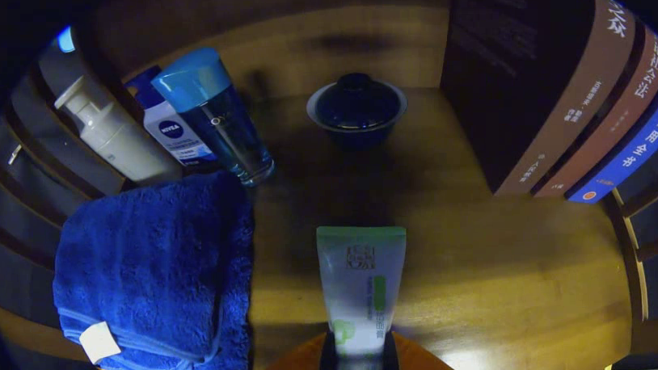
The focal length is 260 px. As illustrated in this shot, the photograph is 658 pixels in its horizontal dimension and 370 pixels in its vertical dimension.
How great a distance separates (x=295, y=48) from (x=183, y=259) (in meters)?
0.24

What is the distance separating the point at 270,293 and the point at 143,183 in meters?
0.18

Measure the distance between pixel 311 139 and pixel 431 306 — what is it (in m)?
0.20

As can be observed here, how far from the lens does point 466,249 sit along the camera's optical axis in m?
0.17

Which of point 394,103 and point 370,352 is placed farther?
point 394,103

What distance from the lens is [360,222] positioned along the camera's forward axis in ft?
0.63

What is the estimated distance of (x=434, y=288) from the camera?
152mm

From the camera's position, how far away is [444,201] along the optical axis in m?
0.19

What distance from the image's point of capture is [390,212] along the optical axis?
19.5 centimetres

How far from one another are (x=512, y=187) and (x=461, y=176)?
0.149ft

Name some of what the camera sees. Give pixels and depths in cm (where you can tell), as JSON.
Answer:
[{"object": "dark blue lidded ceramic bowl", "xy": [356, 109], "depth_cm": 18.8}, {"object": "wooden countertop", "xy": [518, 287], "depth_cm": 13.8}, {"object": "dark blue round logo", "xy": [172, 132], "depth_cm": 20.3}, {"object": "small white tag", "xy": [99, 342]}, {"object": "white pump bottle", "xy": [111, 134]}, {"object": "light blue cap", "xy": [196, 79], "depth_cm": 13.0}]

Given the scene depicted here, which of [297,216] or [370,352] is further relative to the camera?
[297,216]

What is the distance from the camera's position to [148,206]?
0.15 m

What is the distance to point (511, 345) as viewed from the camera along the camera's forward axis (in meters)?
0.11

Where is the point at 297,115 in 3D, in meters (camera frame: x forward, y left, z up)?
(0.287, 0.037, 0.090)

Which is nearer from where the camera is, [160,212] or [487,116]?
[160,212]

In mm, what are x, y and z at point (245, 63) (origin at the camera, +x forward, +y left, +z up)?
(258, 96, 160)

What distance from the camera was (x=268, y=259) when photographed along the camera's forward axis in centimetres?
18.8
